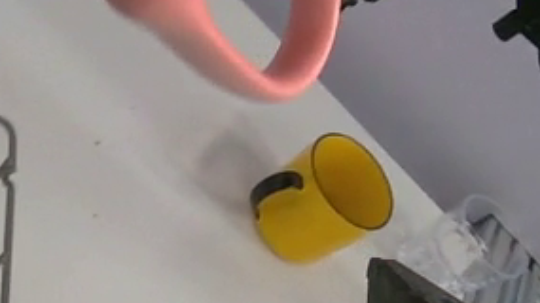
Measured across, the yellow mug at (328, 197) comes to 0.079 metres.
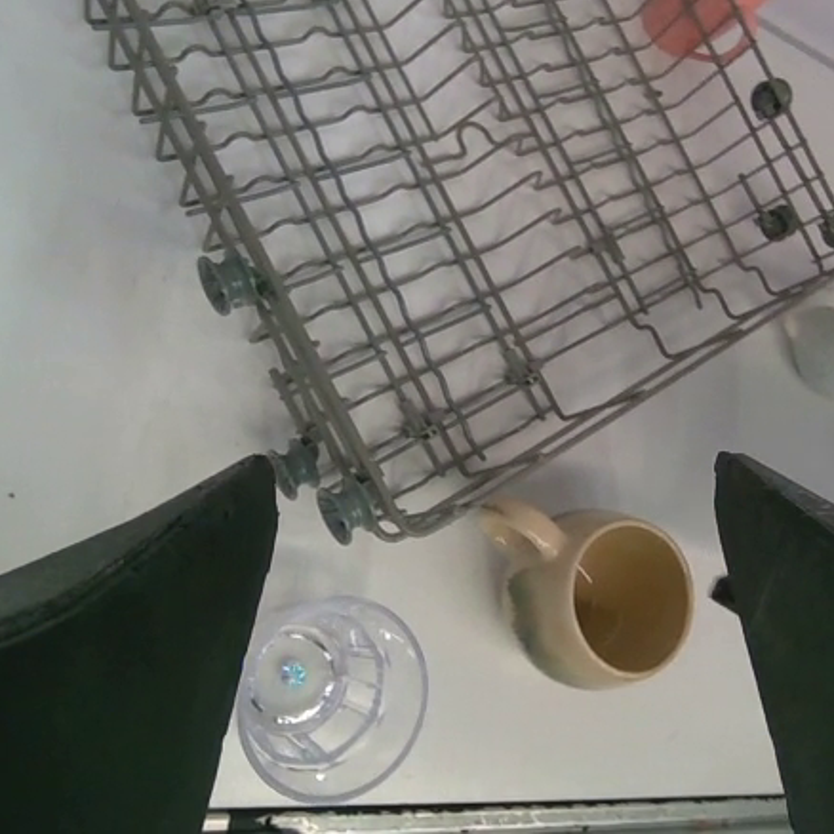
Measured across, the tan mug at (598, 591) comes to 0.108 metres.
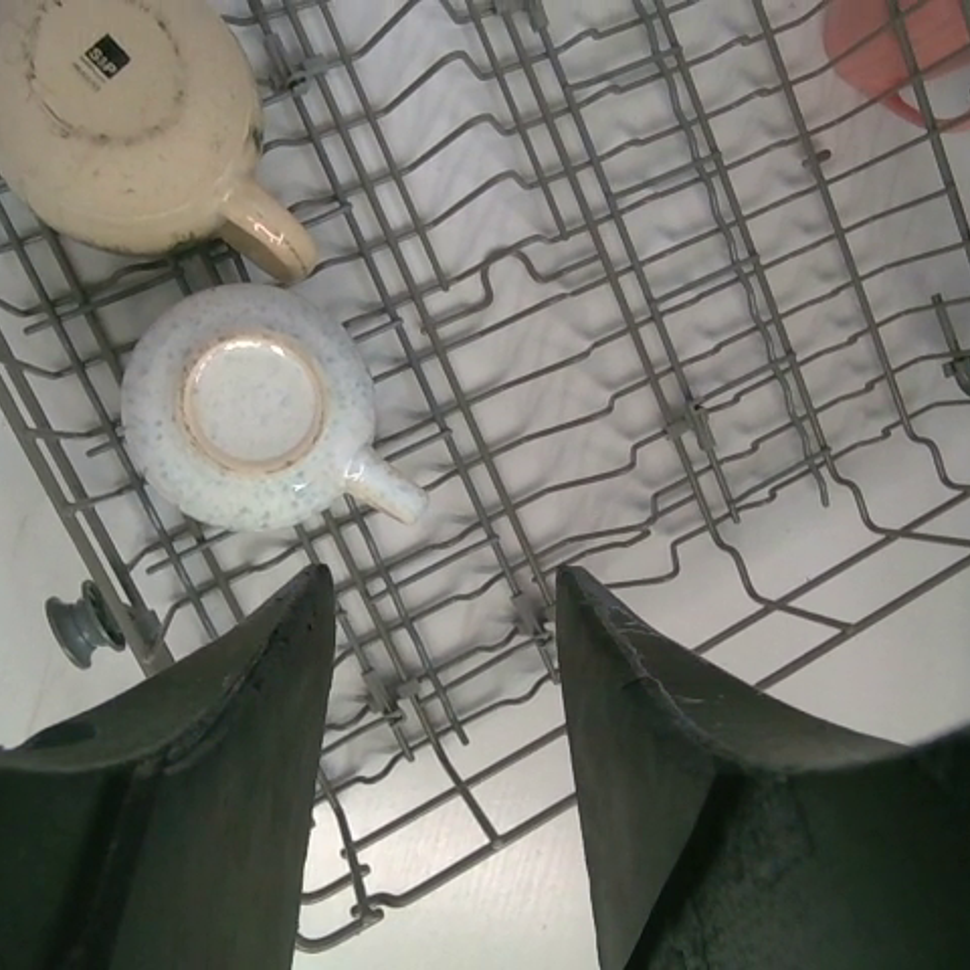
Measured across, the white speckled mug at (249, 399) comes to 0.090 metres.
